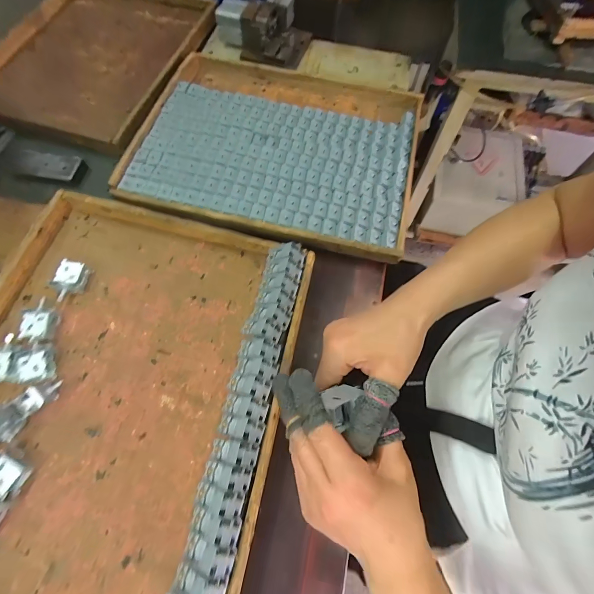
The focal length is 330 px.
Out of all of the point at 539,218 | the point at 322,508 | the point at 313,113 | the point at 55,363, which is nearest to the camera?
the point at 322,508

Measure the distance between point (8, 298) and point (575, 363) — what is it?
0.604m

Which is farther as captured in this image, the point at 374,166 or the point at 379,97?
the point at 379,97

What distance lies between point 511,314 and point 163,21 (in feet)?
3.239

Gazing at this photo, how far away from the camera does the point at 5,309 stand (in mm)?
428

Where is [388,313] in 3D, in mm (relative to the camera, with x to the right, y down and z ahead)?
(80, 14, 285)

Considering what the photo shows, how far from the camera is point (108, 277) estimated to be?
47.0cm

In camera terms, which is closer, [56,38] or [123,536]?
[123,536]

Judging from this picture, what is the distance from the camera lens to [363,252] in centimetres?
51.8

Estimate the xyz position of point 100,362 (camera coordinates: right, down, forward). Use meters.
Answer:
(-0.256, 0.085, 0.423)

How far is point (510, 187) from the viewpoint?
3.796 feet

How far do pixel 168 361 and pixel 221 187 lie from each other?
300mm

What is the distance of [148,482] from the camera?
37.8 cm

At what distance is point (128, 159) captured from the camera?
56.3 centimetres

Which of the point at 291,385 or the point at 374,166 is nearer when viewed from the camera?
the point at 291,385

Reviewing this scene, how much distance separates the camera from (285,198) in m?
0.551

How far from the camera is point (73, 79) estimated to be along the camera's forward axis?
68.0cm

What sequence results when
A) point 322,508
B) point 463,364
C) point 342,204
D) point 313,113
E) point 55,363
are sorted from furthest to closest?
point 313,113, point 342,204, point 55,363, point 463,364, point 322,508

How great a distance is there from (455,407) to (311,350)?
0.665 ft

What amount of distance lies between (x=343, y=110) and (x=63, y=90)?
58.2cm

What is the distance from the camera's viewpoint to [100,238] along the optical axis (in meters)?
0.487

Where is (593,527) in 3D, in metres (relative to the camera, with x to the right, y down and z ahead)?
(0.154, 0.119, 0.169)

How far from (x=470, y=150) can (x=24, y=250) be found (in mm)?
1317
